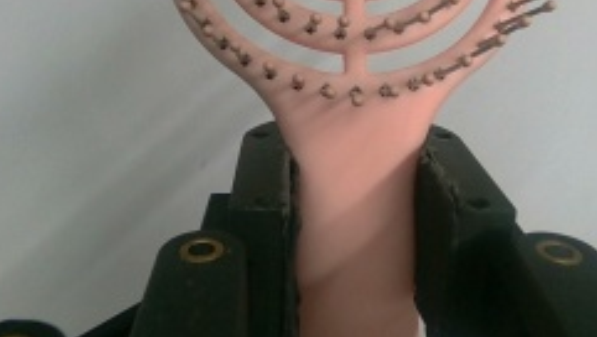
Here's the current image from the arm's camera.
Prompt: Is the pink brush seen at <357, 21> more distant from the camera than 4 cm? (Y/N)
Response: Y

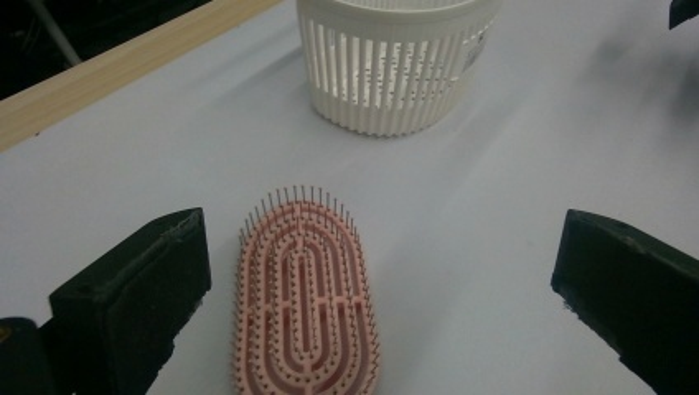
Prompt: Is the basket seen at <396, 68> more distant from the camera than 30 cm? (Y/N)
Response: N

